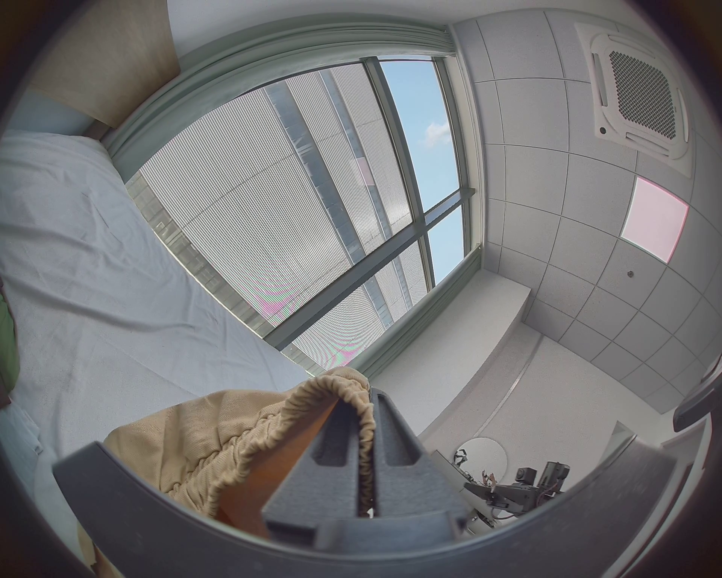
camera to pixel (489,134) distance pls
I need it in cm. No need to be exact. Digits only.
138
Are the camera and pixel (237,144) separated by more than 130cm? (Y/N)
N
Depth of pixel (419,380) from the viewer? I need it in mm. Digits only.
1899
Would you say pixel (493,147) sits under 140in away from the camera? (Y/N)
Y
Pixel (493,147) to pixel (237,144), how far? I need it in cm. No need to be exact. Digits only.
220
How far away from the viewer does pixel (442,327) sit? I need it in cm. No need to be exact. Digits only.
225
